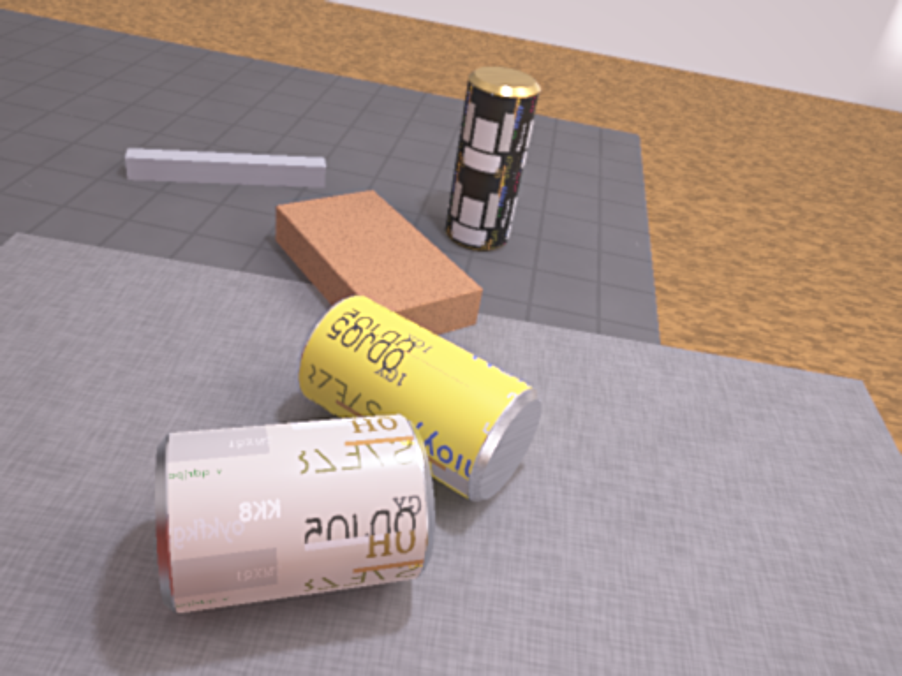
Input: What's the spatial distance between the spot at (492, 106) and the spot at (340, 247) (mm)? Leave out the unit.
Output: 147
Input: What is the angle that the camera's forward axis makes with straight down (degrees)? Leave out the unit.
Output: 54
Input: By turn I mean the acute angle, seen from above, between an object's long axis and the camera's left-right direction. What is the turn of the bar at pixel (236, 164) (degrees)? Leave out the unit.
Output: 11
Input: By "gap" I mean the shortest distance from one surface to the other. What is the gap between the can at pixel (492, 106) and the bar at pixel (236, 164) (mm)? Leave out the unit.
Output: 117
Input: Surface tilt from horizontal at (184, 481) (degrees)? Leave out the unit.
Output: 17
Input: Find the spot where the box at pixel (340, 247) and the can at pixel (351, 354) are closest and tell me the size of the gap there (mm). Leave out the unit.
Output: 13
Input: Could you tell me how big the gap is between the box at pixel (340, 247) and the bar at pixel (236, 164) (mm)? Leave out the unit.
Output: 73
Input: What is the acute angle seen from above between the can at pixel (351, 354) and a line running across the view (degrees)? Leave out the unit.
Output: 35
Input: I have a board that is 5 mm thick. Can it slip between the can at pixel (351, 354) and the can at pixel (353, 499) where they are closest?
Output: Yes.
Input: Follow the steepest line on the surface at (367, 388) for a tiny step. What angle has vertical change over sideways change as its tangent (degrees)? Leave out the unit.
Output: 63
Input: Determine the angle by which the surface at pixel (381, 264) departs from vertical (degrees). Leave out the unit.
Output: 90
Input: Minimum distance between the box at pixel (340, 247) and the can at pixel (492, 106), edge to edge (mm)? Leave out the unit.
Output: 48
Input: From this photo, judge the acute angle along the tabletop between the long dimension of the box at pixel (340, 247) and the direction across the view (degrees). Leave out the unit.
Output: 56
